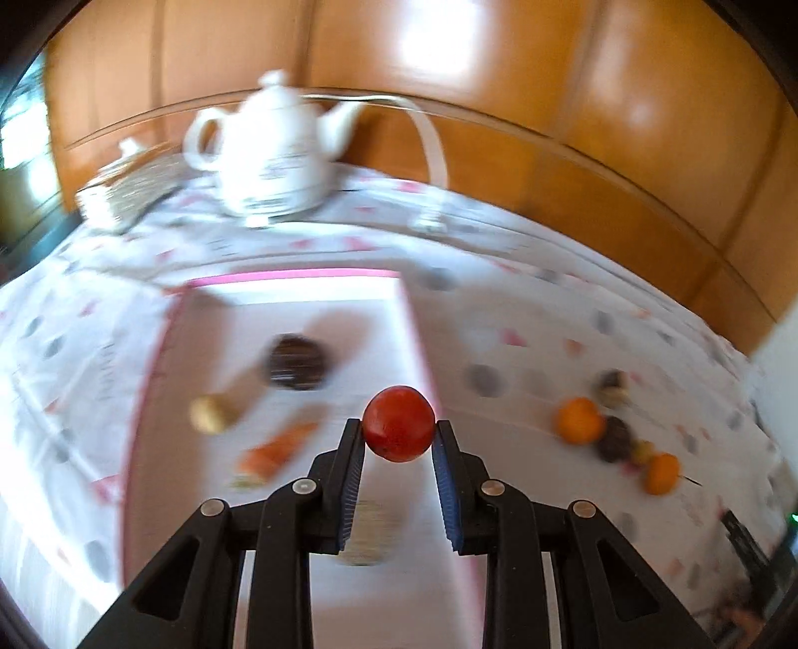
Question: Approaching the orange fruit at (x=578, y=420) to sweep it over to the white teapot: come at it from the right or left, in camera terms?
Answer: right

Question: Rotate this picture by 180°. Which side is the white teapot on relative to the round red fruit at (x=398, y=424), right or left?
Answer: right

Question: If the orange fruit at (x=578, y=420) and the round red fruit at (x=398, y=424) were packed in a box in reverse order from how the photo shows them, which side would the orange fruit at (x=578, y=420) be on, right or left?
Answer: left

